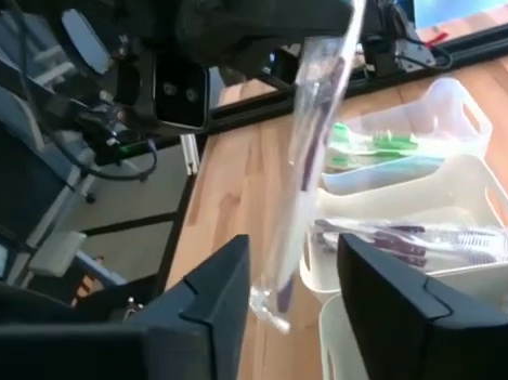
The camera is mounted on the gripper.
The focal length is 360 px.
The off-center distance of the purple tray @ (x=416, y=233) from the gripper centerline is 0.13 m to the right.
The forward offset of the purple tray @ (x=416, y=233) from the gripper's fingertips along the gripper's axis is 0.21 m.
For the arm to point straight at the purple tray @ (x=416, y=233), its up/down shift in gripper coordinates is 0.10 m down.
